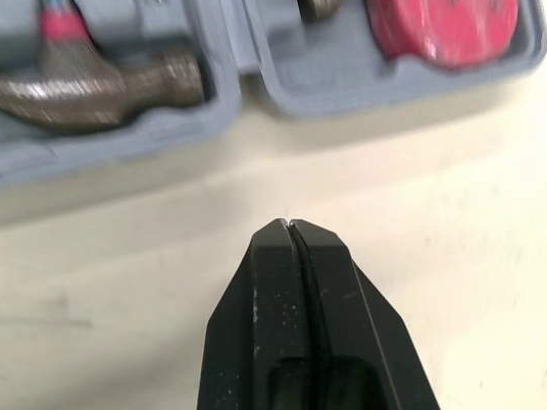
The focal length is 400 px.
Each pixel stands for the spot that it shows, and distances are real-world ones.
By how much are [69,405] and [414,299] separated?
122 millimetres

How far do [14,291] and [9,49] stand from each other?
0.227 feet

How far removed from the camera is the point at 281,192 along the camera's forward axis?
138 mm

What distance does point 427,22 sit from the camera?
0.452 ft

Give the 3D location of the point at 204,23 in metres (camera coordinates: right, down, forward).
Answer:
(-0.021, -0.054, 0.117)

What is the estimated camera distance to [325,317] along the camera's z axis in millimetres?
62

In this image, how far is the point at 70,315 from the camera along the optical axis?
11.9 cm

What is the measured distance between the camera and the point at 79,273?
0.392 ft

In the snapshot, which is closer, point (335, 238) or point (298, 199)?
point (335, 238)

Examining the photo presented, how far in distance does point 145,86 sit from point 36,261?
61mm

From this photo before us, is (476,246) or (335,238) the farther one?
(476,246)

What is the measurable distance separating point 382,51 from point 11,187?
131mm

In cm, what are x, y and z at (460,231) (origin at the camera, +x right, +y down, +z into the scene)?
(7.3, 1.0, 15.8)

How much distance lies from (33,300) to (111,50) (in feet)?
0.26

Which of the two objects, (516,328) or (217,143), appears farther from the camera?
(516,328)

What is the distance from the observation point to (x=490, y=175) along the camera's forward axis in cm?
16.3

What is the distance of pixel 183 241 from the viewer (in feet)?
0.42

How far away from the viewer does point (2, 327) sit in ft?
0.37

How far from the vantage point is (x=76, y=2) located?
0.11 metres

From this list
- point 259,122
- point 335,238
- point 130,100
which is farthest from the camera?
point 259,122

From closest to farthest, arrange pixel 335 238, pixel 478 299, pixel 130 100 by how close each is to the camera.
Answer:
pixel 335 238
pixel 130 100
pixel 478 299

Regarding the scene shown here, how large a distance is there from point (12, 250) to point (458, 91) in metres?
0.16

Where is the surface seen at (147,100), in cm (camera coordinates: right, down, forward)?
(-3.6, -3.0, 11.4)
